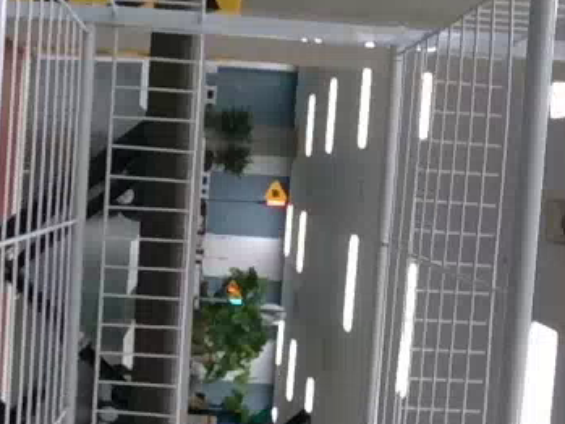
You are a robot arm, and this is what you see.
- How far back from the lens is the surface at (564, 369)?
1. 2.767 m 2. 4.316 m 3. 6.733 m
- 1
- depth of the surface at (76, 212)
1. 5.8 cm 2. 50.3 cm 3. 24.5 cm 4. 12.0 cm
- 2
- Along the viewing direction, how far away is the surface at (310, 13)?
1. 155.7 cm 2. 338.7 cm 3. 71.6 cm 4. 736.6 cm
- 1
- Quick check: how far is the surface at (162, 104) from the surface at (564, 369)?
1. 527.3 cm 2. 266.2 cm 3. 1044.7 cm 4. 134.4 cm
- 2
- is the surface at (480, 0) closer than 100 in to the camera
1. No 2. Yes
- 2
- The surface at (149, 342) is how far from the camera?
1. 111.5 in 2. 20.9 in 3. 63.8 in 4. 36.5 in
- 2
